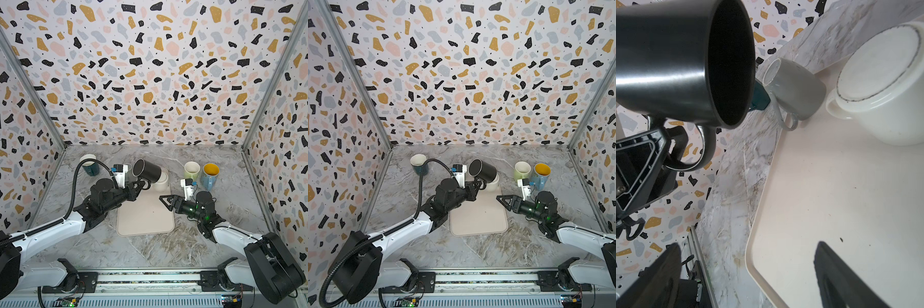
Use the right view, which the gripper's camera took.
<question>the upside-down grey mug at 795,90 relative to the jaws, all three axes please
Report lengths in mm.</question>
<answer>right: 81 millimetres, up: 44 millimetres, forward: 254 millimetres</answer>
